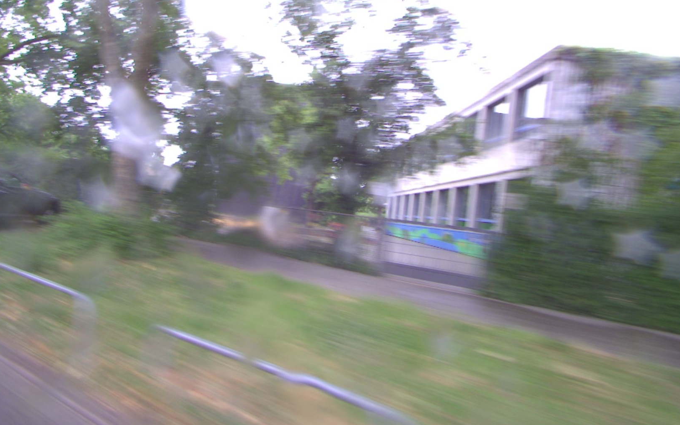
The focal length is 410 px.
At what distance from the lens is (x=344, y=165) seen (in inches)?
397

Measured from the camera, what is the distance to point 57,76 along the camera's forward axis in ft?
43.8

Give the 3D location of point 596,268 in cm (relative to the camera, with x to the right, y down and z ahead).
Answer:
(455, 96, 749)

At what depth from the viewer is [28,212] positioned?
1080 centimetres

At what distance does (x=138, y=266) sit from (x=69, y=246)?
154 cm

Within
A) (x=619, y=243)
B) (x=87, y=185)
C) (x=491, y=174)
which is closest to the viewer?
(x=619, y=243)

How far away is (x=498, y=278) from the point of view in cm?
816

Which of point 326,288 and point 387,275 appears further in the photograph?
point 387,275

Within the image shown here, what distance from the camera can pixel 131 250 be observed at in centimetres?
797

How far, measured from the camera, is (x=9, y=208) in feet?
32.6

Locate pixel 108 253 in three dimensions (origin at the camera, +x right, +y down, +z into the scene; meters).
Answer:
(-4.35, 0.74, 7.62)

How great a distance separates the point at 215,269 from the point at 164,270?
933mm

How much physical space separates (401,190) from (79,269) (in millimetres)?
29885

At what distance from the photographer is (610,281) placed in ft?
24.4

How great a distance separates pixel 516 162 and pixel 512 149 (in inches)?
29.1

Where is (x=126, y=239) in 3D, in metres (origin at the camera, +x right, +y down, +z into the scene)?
(-4.10, 0.51, 7.78)

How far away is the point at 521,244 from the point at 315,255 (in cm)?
469

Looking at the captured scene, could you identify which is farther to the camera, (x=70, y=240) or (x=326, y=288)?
(x=70, y=240)

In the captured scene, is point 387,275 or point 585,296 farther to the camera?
point 387,275

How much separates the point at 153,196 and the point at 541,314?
12066 millimetres

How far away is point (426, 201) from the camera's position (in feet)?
94.7

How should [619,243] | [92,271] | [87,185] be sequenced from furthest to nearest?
[87,185], [619,243], [92,271]

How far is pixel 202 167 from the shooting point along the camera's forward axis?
1222 cm
